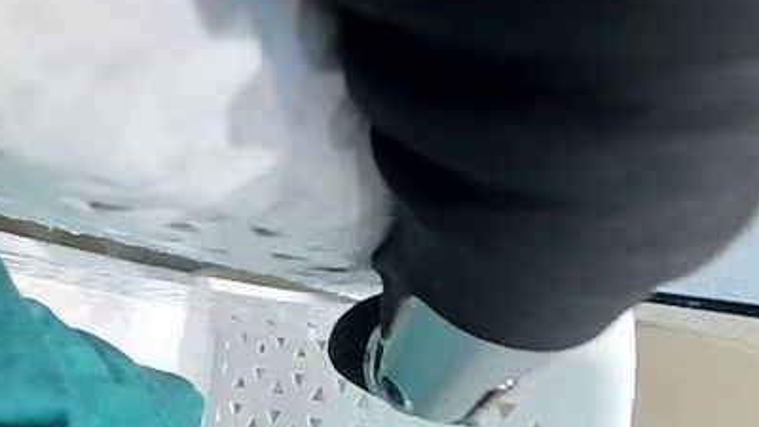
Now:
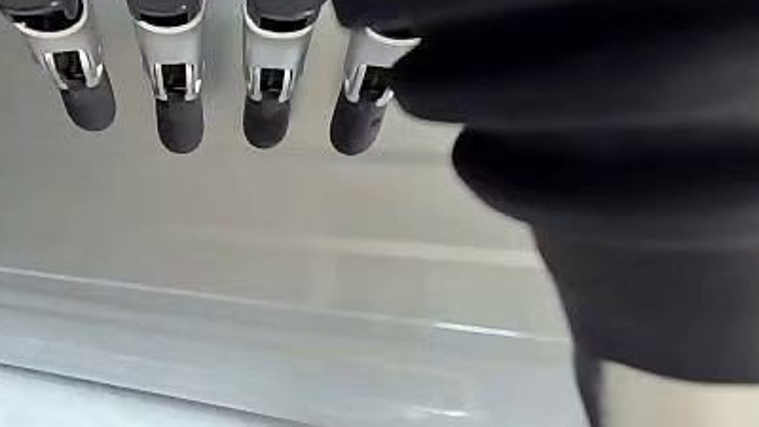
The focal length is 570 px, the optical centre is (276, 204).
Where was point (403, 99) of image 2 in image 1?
on the gripper
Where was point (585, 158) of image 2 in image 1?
on the gripper
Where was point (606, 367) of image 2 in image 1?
on the gripper
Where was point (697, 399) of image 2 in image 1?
on the gripper
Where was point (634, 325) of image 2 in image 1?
on the gripper
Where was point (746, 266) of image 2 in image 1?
on the gripper
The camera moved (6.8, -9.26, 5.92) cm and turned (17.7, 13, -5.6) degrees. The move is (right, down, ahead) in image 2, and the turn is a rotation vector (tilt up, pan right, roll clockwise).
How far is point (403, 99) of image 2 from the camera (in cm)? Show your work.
In image 1: it moves with the camera, so can't triangulate
Depth by eye ≈ 6.0 cm
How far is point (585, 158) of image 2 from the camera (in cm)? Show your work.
In image 1: it moves with the camera, so can't triangulate
Depth by eye ≈ 5.2 cm
